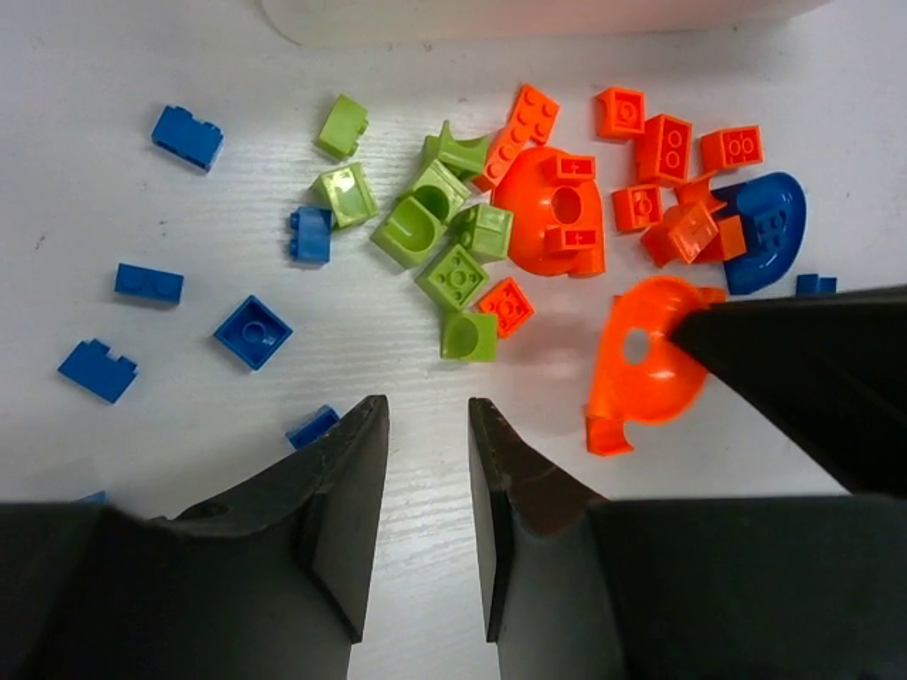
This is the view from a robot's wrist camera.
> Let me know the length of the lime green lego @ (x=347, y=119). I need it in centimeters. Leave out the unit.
1.8
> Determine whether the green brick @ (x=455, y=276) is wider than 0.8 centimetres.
yes
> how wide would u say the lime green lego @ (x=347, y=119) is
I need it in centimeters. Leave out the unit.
1.0
